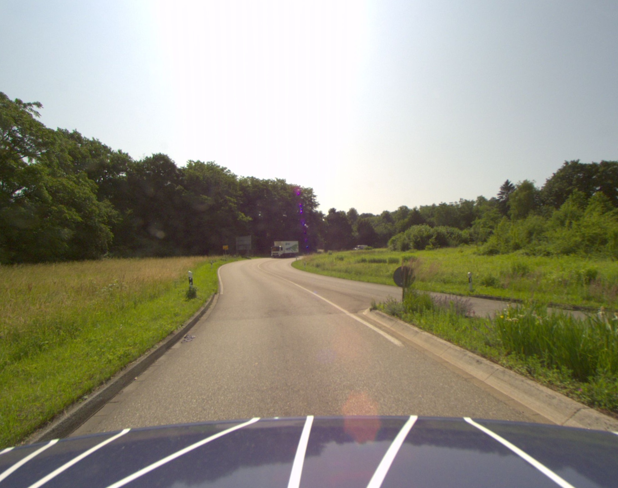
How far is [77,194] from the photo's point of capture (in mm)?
36592

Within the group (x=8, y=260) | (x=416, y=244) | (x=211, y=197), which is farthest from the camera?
(x=211, y=197)

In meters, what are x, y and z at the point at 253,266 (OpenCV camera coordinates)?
(-7.26, 2.95, 39.66)

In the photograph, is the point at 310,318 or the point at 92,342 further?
the point at 310,318

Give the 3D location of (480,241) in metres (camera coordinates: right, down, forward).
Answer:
(33.69, -0.44, 60.23)

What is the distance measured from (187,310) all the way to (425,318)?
655cm

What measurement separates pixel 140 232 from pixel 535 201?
91.7 m

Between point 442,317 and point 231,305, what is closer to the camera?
point 442,317

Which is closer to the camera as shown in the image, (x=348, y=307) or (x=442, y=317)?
(x=442, y=317)

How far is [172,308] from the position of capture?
9.36 m

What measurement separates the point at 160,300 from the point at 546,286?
1568 cm

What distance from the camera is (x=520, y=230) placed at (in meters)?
31.1

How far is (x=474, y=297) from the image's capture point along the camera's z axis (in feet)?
43.1

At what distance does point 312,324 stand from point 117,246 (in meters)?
52.2

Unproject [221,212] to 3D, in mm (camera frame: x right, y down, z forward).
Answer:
(-19227, -6779, 67600)

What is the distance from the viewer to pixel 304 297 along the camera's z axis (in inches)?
518

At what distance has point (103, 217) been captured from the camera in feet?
162

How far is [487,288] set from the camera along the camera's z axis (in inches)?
575

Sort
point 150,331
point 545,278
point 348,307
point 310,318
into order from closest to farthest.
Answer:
point 150,331
point 310,318
point 348,307
point 545,278

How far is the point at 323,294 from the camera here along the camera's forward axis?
13.9 m

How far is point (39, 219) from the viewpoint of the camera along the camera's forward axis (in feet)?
103

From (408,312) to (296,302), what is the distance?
17.0 ft

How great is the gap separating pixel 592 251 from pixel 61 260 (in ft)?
166
